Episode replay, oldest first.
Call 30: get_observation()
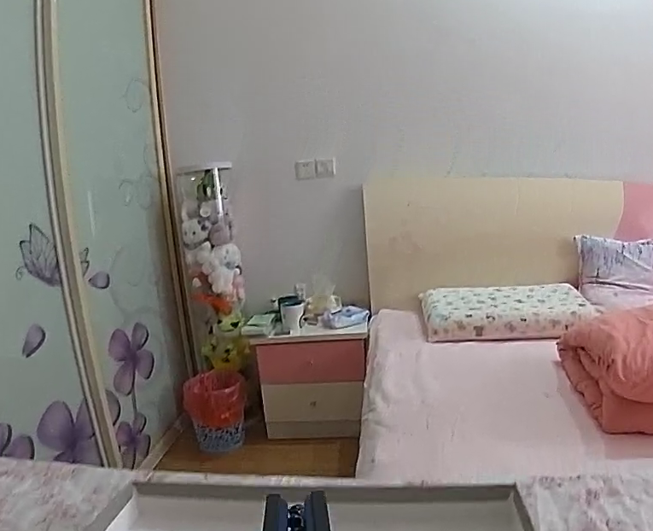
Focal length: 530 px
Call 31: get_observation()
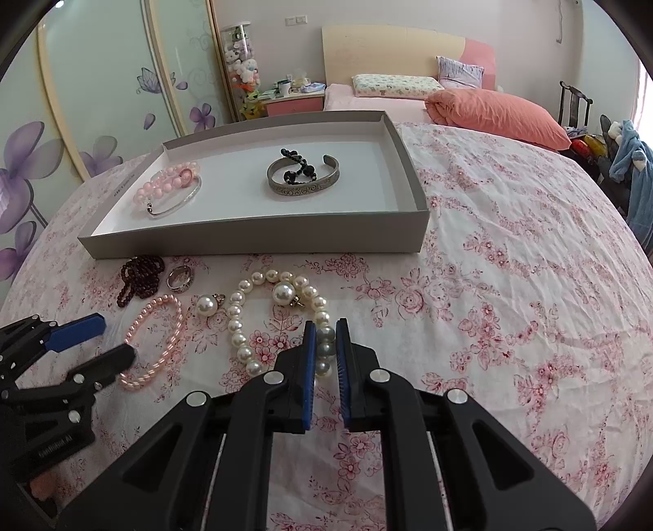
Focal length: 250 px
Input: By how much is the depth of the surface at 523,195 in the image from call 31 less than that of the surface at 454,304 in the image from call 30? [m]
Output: 1.75 m.
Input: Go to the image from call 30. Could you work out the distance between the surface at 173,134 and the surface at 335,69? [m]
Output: 0.81 m.
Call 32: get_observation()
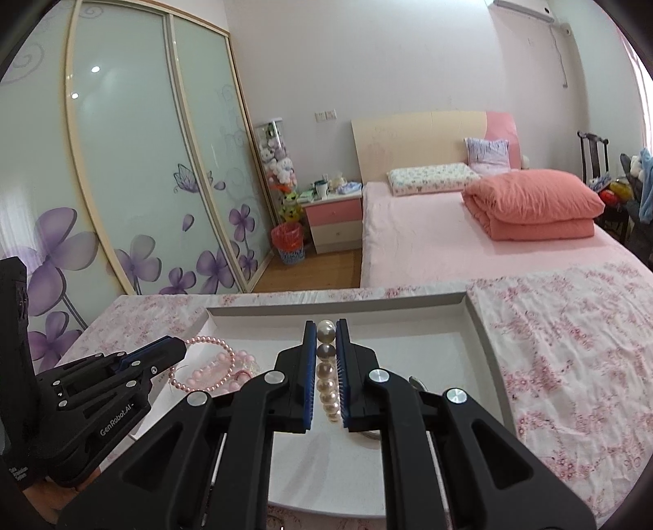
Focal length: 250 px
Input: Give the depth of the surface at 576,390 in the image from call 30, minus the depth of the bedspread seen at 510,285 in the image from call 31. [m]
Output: 1.20 m.
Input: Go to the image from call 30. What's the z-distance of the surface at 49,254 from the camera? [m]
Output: 1.51 m.
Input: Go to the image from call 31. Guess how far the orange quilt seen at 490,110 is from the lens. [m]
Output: 0.76 m.
